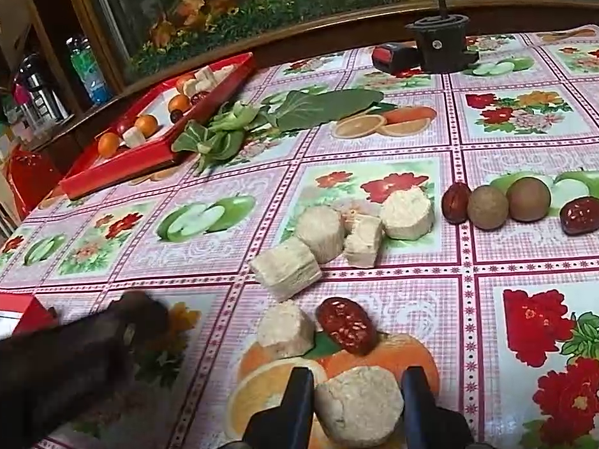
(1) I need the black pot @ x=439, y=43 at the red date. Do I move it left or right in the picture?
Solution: left
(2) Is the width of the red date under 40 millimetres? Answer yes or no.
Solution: yes
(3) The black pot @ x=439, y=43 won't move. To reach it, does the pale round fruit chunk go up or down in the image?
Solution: up
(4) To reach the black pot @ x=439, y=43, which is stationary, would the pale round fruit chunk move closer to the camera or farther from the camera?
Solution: farther
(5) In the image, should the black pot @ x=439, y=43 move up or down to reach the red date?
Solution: down
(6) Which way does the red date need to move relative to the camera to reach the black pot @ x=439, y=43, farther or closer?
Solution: farther
